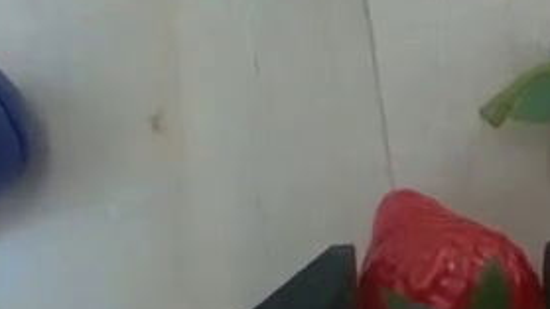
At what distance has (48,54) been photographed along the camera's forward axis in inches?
6.21

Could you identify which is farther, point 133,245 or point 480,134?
point 133,245

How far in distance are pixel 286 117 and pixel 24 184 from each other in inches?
2.47

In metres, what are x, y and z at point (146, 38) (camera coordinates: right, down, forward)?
(-0.027, -0.026, 0.150)

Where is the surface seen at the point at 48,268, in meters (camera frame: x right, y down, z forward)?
(-0.048, 0.025, 0.151)

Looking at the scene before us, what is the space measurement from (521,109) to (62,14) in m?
0.107

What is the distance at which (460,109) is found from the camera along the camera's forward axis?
123mm

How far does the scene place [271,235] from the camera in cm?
13.4

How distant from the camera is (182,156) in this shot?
0.469 feet

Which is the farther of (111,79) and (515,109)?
(111,79)

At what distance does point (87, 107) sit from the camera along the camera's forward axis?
15.3 cm

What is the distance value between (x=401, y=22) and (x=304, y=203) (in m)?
0.042

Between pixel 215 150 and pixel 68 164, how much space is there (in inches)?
1.39

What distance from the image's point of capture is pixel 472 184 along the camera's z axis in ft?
0.396

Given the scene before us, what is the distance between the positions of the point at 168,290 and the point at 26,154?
4.1 centimetres

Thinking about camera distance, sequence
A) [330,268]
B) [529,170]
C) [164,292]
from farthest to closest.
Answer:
[164,292] > [529,170] > [330,268]

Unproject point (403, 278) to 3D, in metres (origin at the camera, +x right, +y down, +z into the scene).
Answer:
(0.020, 0.019, 0.097)

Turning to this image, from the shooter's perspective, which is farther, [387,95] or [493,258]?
[387,95]

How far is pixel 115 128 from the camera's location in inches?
5.89

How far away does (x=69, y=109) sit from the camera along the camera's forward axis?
0.154 metres

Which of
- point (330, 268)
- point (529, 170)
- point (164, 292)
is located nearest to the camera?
point (330, 268)

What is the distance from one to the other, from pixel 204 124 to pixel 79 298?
46 mm

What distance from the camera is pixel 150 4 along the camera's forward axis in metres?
0.150
